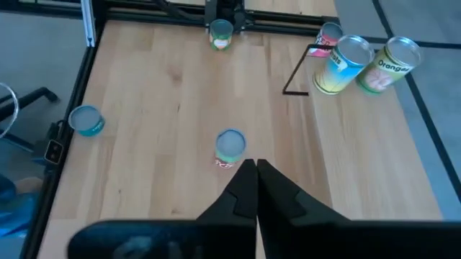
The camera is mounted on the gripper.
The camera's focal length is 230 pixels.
Answer false or true: the green can near (397, 58) is to the left of the green-labelled can near (221, 27).
false
Were the two exactly the same model, which would appear bigger in this gripper's view, the green can near (397, 58) or the green-labelled can near (221, 27)?
the green can
Moving the green can near (397, 58) only sideways to close the gap with the green-labelled can near (221, 27), does it go right or left?
left
Relative to the green-labelled can near (221, 27), does the green can near (397, 58) belong to the foreground or the background of the shot?
the foreground
